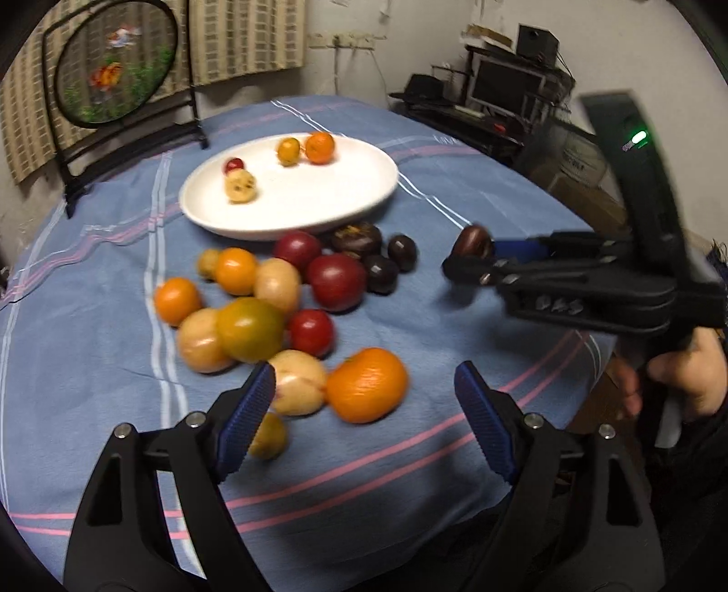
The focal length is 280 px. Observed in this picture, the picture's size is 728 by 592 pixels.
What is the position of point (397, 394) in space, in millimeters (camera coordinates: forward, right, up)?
(137, 18, -54)

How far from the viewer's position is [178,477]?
4.5cm

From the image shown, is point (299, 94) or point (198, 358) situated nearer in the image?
point (198, 358)

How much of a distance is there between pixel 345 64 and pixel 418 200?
1.219 m

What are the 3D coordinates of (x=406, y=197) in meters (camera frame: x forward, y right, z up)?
(0.313, 0.050, 0.107)

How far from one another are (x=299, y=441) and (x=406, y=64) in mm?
1664

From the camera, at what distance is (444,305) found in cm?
21.1

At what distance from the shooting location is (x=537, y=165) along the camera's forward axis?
101.5 centimetres

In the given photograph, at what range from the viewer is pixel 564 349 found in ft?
0.576

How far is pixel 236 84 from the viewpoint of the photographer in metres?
0.861

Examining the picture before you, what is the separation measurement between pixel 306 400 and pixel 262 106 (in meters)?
0.754

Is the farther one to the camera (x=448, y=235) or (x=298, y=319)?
(x=448, y=235)

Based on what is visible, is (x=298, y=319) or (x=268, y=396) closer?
(x=268, y=396)

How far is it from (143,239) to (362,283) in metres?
0.274

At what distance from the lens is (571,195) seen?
0.903 metres

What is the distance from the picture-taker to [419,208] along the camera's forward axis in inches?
11.76

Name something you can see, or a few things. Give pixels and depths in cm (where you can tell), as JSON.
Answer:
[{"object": "pale fruit", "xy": [298, 382], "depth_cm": 13.9}, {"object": "white plate", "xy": [290, 223]}, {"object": "monitor", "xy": [505, 86], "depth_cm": 103.2}, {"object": "small yellow-green fruit", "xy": [268, 435], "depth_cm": 12.4}, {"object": "black stand", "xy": [113, 68]}]

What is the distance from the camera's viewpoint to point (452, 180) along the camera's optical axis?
1.159ft
